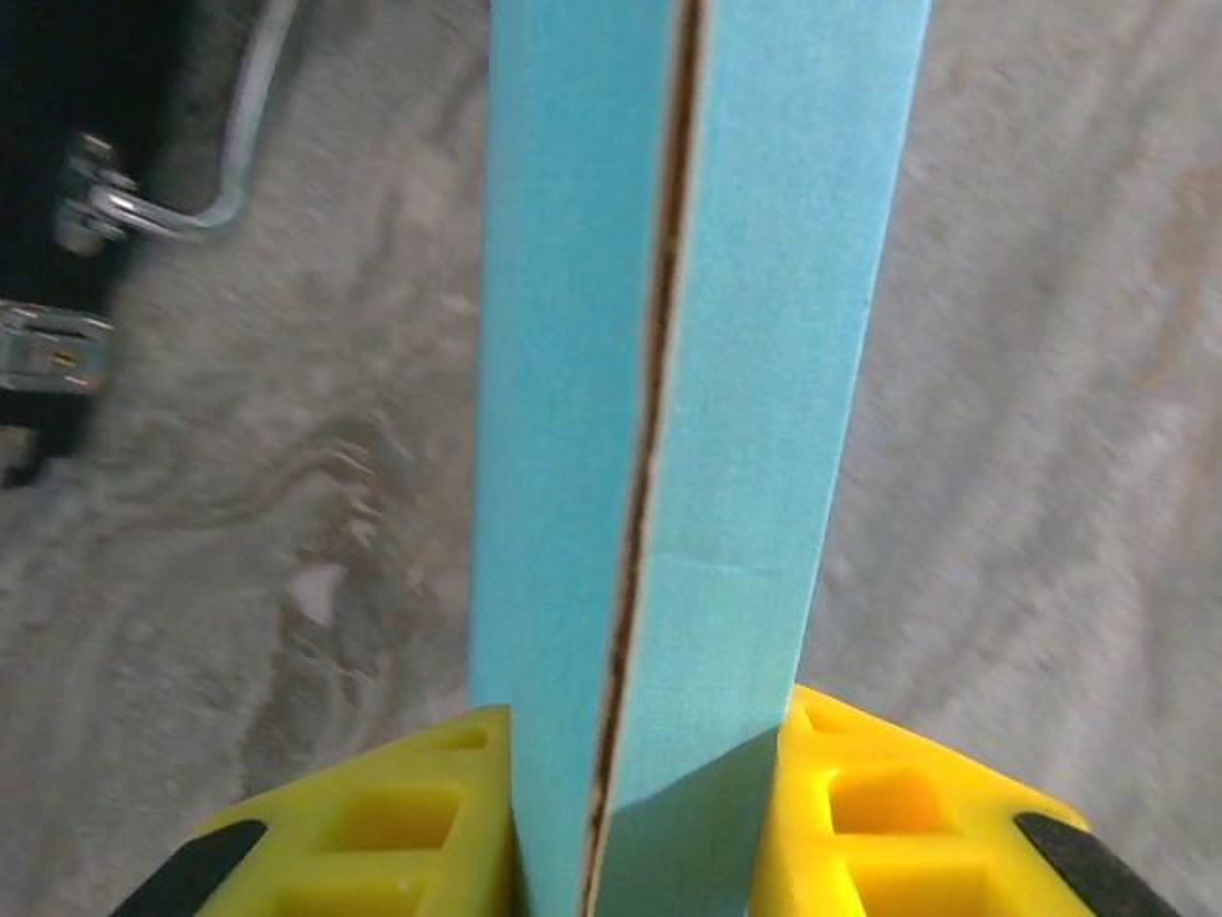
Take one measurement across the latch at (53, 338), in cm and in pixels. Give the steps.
Real span ≈ 2.6 cm
Opposite edges: (46, 393), (57, 309)
Apparent span = √((57 - 46)² + (393 - 309)²) = 85 px
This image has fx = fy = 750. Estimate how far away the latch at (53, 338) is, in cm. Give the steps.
Distance = focal length × real span / apparent span = 750 × 2.6 / 85 = 22.9 cm
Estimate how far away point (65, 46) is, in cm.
20.6
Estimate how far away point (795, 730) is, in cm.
7.9
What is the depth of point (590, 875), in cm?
7.0
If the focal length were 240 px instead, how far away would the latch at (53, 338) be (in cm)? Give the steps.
Distance = focal length × real span / apparent span = 240 × 2.6 / 85 = 7.3 cm
